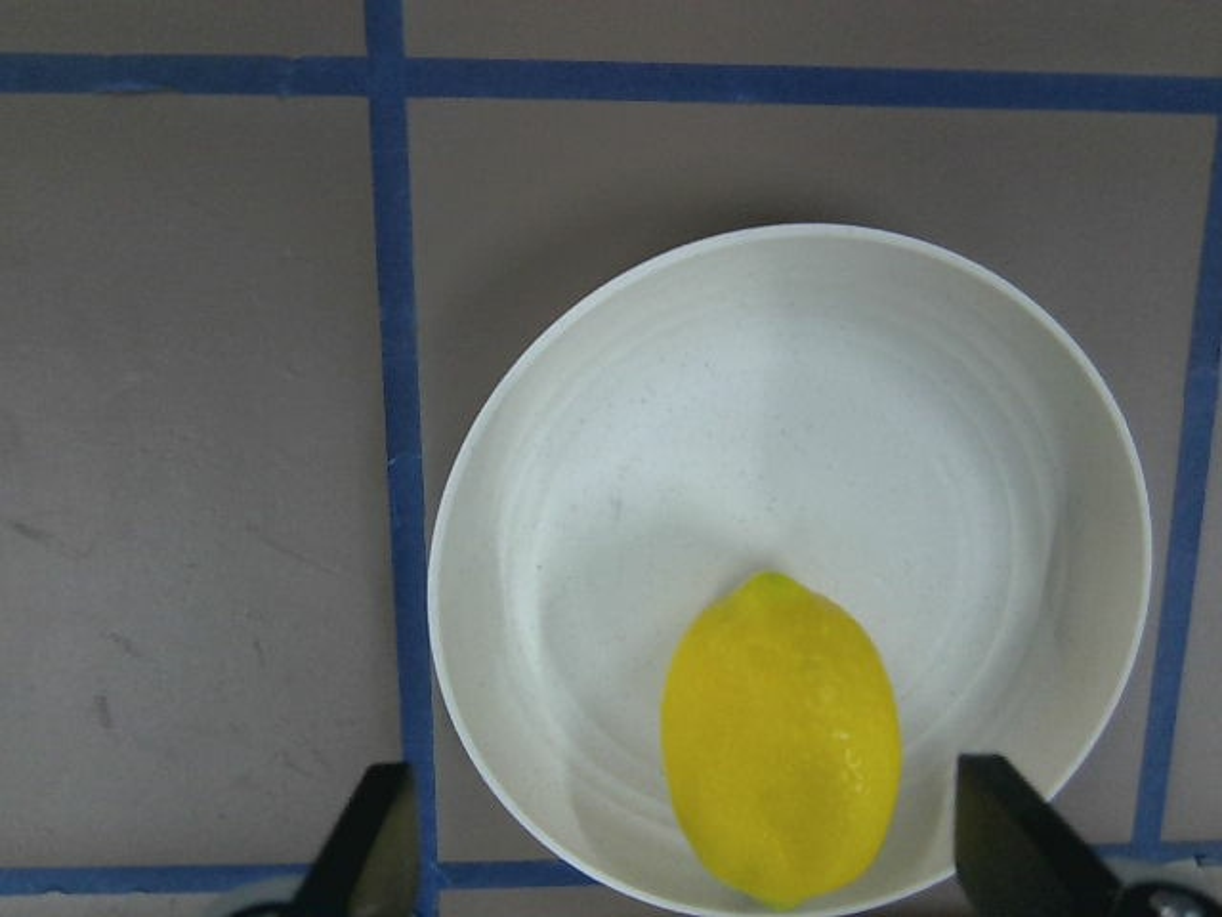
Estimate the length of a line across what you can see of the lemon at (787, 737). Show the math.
Physical span ~ 6.3 cm
Edge pixels: (663, 769), (896, 711)
Apparent span = sqrt((896 - 663)**2 + (769 - 711)**2) = 240 px
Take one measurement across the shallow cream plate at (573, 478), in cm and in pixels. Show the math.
Physical span ~ 19.7 cm
Edge pixels: (430, 570), (1148, 570)
Apparent span = 1148 - 430 = 718 px
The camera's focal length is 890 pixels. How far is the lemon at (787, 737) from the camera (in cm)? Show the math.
Depth = focal length * physical span / apparent span = 890 * 6.3 / 240 = 23.4 cm
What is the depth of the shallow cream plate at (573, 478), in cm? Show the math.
Depth = focal length * physical span / apparent span = 890 * 19.7 / 718 = 24.4 cm
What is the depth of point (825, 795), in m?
0.212
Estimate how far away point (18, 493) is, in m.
0.252
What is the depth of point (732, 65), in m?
0.237
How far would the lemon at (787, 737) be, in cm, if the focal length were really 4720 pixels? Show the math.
Depth = focal length * physical span / apparent span = 4720 * 6.3 / 240 = 123.9 cm
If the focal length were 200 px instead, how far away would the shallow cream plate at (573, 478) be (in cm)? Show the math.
Depth = focal length * physical span / apparent span = 200 * 19.7 / 718 = 5.5 cm
